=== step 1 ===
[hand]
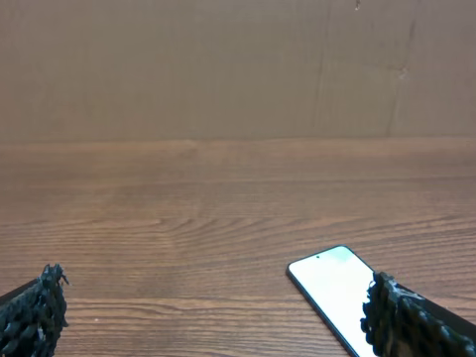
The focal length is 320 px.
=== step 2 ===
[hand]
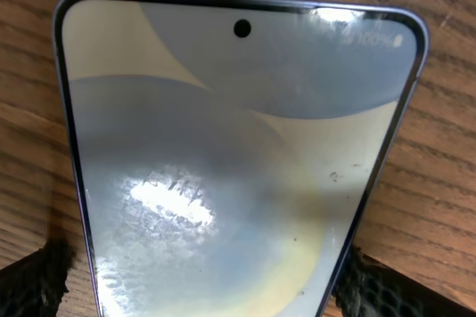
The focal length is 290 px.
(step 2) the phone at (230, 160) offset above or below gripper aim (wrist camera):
up: 4.0 centimetres
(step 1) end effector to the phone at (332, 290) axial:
15.0 centimetres
